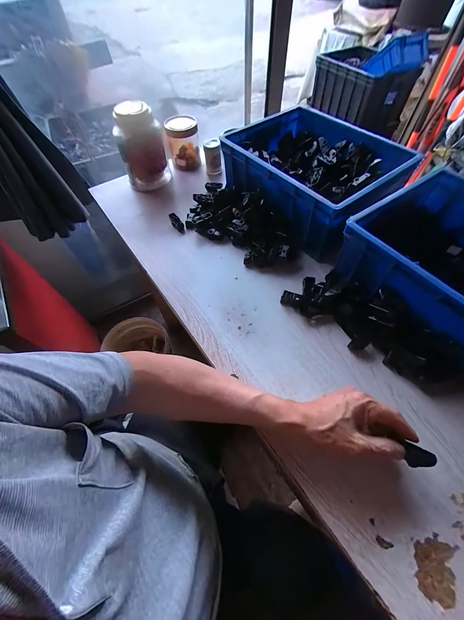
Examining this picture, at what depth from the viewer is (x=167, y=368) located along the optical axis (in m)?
0.330

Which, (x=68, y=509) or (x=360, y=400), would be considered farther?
(x=360, y=400)

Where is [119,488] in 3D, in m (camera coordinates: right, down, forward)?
(-0.122, 0.192, 0.272)

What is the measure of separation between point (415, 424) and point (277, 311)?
26.0 cm

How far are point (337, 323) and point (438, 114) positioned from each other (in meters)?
1.802

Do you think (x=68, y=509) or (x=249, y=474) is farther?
(x=249, y=474)

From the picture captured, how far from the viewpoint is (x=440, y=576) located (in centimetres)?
27.3

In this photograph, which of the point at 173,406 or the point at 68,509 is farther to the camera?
the point at 173,406

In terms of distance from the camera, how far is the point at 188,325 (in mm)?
453

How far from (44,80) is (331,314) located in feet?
2.883

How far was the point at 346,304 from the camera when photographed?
432mm

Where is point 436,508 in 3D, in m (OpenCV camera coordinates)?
(0.248, 0.240, 0.305)

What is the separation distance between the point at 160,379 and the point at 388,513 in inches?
12.69

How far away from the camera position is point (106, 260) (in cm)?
149.3

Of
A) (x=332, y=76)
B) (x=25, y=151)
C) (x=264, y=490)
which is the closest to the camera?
(x=25, y=151)

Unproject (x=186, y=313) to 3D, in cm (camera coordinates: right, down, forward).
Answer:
(-8.4, 0.6, 46.5)

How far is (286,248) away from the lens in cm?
50.8

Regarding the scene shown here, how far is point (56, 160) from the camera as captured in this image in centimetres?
59.4

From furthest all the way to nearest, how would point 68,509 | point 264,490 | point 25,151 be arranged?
point 264,490
point 25,151
point 68,509

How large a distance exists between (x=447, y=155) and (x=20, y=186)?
1.849 m

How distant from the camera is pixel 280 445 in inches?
13.27

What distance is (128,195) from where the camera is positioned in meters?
0.650

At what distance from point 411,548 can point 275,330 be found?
312mm
